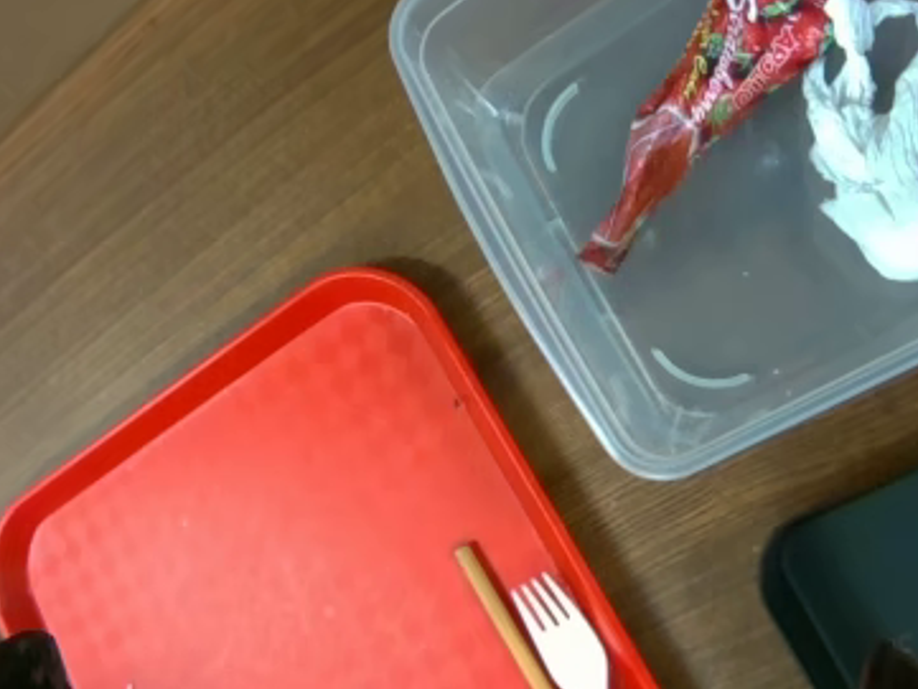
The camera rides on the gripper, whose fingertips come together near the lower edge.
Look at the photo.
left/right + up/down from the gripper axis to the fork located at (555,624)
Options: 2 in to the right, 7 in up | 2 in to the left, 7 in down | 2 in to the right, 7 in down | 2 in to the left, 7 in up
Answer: 2 in to the right, 7 in down
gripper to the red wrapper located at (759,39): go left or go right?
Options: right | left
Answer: right
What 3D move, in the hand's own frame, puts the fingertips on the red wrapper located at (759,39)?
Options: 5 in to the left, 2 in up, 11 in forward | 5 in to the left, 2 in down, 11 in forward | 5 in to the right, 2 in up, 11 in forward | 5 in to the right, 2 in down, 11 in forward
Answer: 5 in to the right, 2 in up, 11 in forward
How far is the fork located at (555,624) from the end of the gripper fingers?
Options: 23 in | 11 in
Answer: 11 in
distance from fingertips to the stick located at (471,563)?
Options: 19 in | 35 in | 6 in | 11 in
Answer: 11 in
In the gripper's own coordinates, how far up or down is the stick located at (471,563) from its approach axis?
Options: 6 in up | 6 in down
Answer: 6 in down
